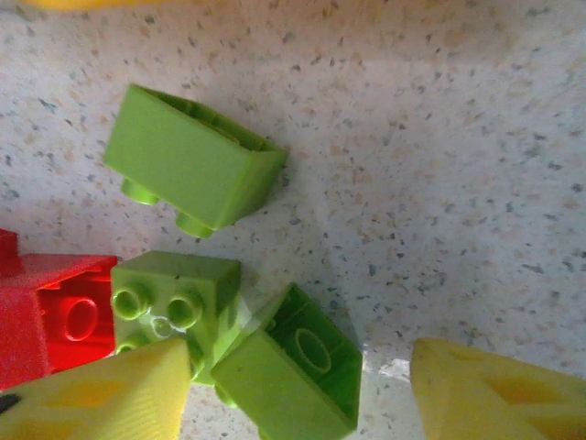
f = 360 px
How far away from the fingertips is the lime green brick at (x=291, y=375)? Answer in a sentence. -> The distance from the fingertips to the lime green brick at (x=291, y=375) is 25 millimetres.
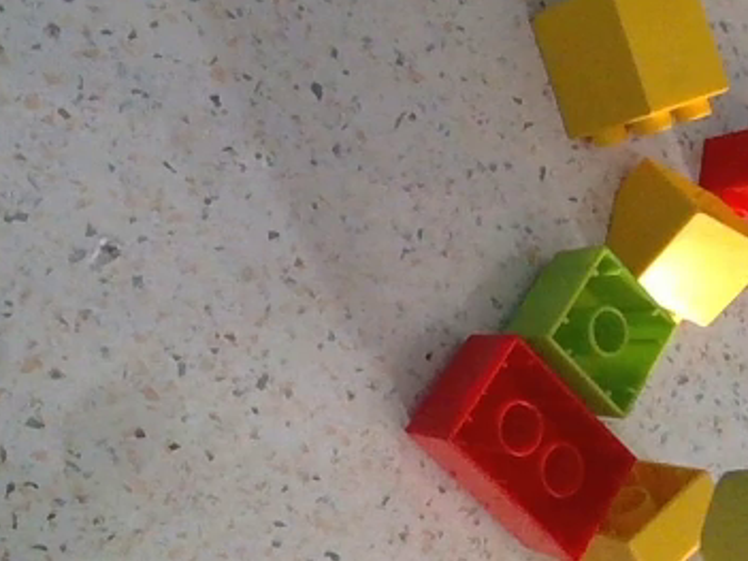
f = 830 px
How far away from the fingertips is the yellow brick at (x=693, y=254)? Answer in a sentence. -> The distance from the fingertips to the yellow brick at (x=693, y=254) is 173 millimetres.
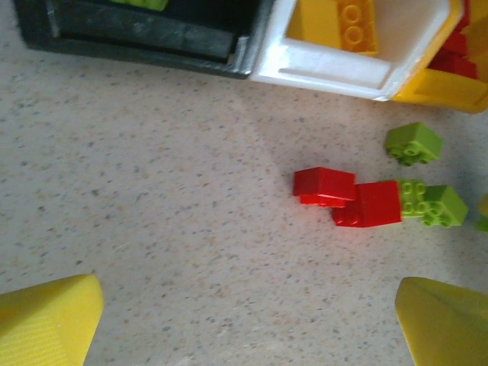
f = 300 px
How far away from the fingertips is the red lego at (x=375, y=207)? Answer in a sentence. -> The distance from the fingertips to the red lego at (x=375, y=207) is 154 millimetres.
